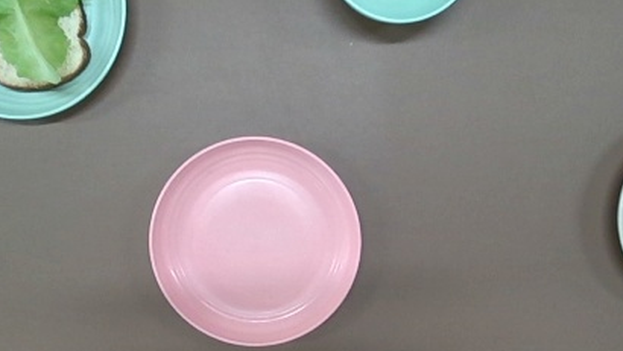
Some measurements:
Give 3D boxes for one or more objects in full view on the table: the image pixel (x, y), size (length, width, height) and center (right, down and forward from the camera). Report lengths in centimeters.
pink plate: [254, 240], [19.3, 19.3, 1.9], [-5.3, 6.4, 55.9] cm

